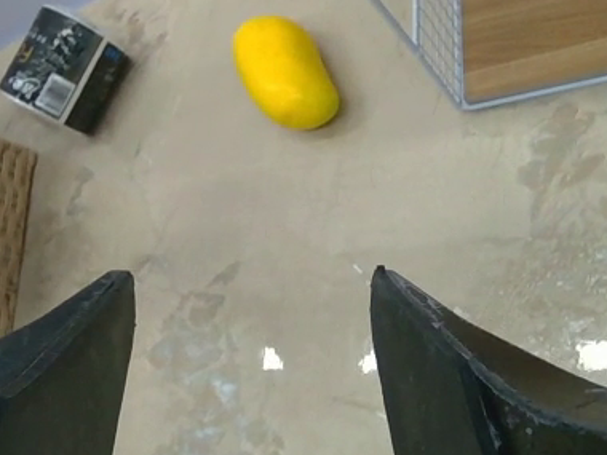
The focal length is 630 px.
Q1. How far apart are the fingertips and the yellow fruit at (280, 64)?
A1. roughly 0.346 m

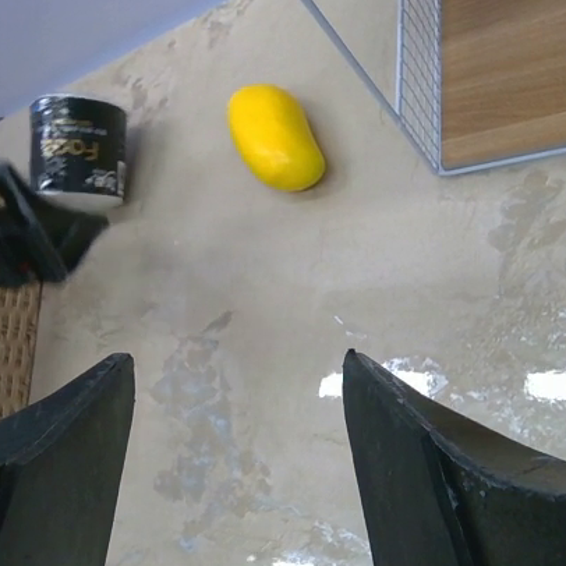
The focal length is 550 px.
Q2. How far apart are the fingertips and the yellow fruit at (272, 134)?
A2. roughly 0.331 m

